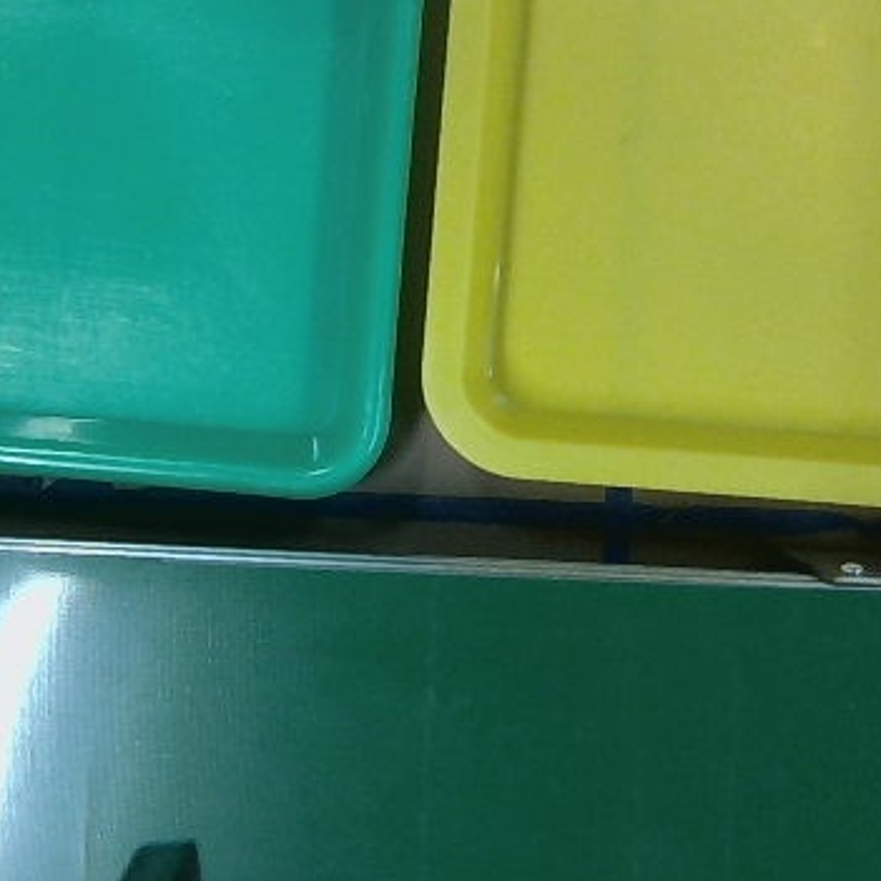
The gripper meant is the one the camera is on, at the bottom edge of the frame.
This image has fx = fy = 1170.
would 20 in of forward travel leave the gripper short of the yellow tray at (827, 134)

no

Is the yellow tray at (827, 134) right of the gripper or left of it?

Going by the photo, right.

